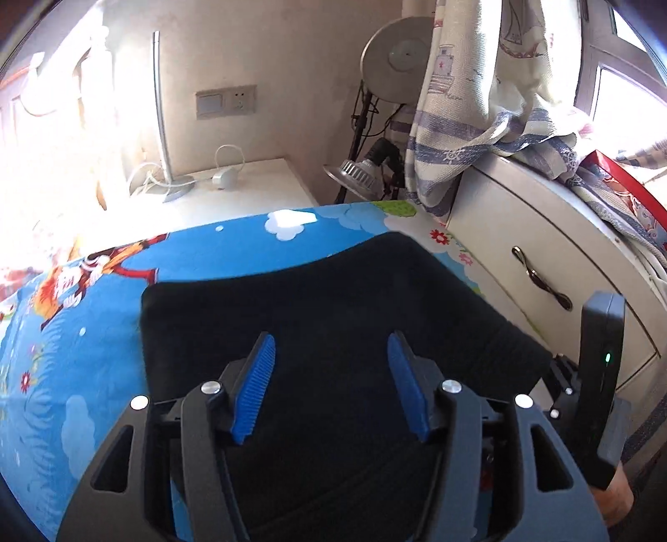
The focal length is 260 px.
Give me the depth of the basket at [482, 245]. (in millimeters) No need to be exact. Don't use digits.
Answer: No basket in view
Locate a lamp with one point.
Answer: [354, 175]
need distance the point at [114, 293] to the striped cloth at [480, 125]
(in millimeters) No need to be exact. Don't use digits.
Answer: Five hundred ninety-one millimetres
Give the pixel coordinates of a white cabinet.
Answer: [542, 259]
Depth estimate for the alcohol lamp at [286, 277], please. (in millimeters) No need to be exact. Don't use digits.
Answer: Can't see any alcohol lamp
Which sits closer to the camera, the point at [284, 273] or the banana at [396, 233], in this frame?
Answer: Not visible
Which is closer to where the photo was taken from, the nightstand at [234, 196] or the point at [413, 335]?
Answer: The point at [413, 335]
